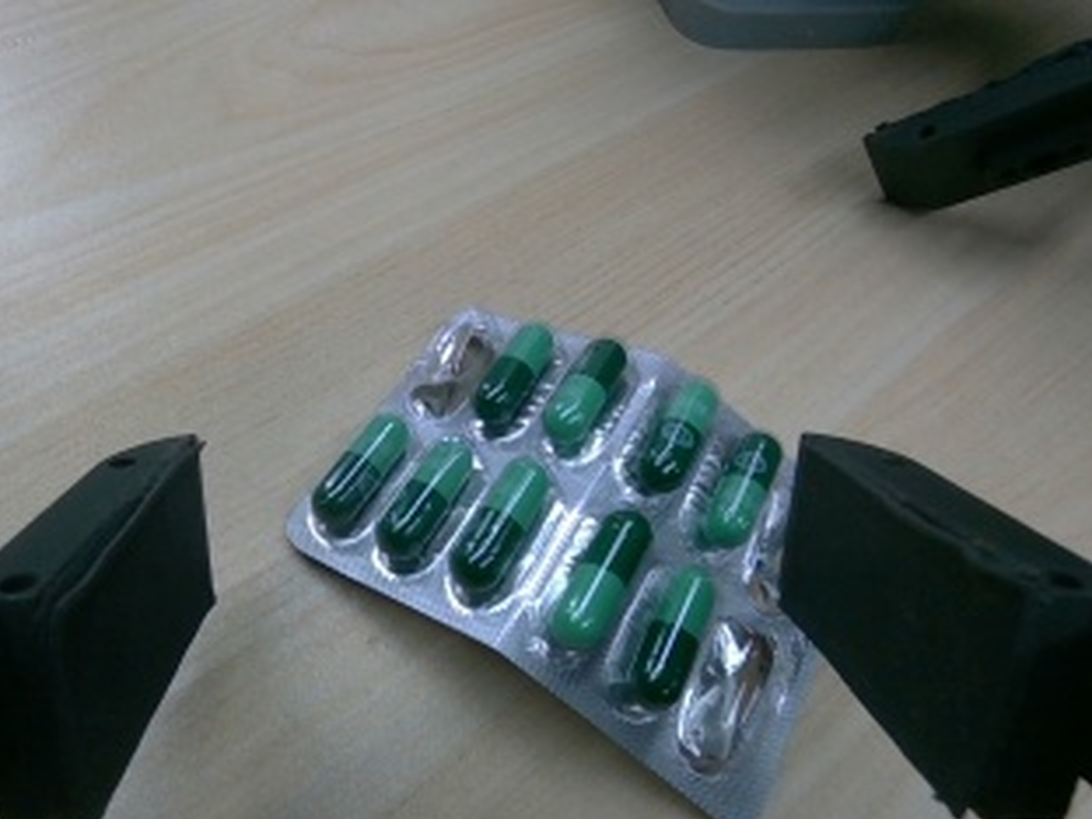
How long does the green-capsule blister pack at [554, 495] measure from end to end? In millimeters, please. 79 millimeters
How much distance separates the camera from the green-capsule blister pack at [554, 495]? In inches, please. 4.5 inches
